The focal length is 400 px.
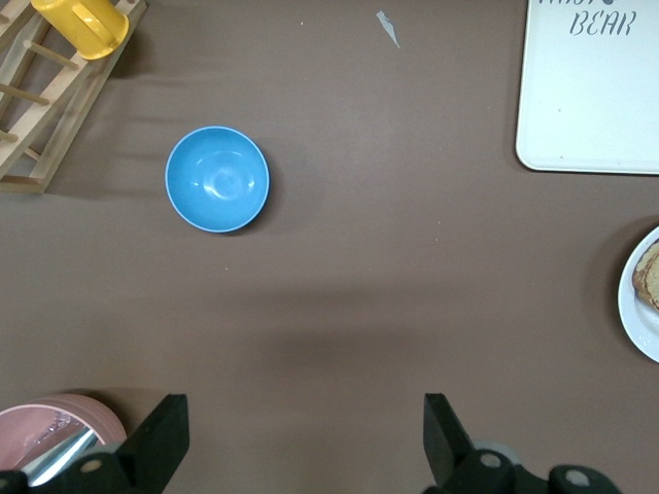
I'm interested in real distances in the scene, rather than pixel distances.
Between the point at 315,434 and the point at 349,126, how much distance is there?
1.490ft

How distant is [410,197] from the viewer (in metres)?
0.555

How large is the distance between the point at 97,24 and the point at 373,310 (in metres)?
0.485

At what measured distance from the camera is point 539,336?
57.3 centimetres

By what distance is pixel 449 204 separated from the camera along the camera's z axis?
555mm

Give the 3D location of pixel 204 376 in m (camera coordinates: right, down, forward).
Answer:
(-0.191, 0.186, 0.593)

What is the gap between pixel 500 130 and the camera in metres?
0.541

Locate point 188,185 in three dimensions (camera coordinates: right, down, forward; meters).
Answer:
(-0.192, -0.088, 0.532)

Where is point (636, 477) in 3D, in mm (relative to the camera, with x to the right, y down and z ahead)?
(455, 337, 594)

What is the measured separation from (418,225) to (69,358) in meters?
0.554

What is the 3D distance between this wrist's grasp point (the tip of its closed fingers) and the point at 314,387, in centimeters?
44.9

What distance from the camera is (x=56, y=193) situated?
567 mm

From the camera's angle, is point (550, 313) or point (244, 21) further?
point (550, 313)

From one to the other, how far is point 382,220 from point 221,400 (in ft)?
1.177

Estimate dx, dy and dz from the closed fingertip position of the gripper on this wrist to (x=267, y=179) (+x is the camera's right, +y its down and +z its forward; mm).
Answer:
(-74, -155, 351)

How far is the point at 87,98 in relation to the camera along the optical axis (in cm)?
53.3

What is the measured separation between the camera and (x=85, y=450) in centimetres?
55.3

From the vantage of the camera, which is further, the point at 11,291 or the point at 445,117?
the point at 11,291

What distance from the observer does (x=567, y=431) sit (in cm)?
58.9

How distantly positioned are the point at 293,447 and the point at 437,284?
0.327m

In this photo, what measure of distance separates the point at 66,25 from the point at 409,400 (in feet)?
2.112

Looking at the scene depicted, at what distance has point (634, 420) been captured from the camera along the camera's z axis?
58.4 centimetres

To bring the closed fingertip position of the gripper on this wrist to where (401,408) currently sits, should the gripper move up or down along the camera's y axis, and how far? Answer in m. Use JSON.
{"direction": "down", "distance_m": 0.170}

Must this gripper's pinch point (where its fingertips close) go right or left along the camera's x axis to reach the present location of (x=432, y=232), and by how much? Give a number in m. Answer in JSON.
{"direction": "right", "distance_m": 0.151}
